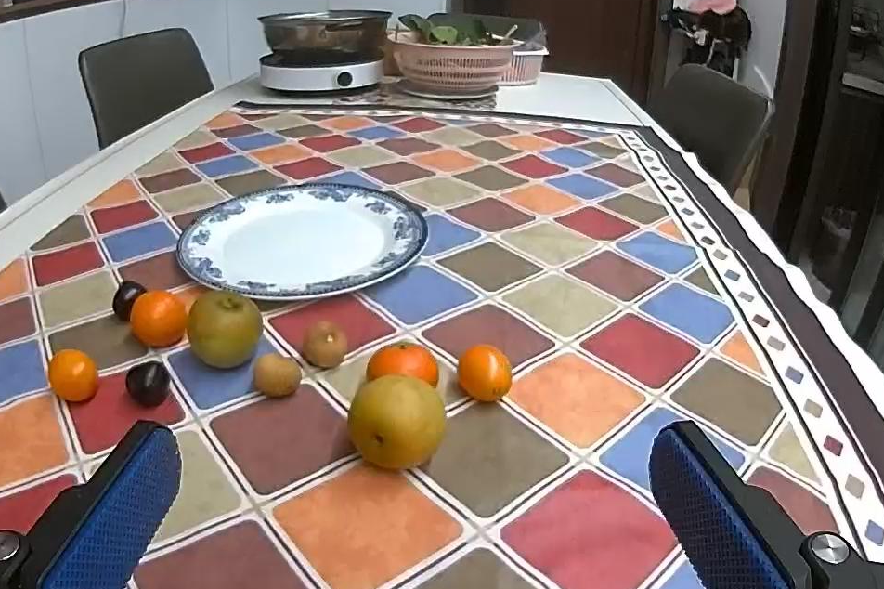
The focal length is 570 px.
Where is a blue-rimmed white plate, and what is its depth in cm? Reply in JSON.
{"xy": [295, 241], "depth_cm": 49.8}
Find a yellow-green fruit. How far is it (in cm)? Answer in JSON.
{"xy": [398, 421], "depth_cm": 26.1}
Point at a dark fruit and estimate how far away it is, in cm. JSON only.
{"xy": [146, 384], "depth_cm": 30.3}
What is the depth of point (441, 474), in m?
0.278
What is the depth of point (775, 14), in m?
1.686
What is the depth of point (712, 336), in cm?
38.5
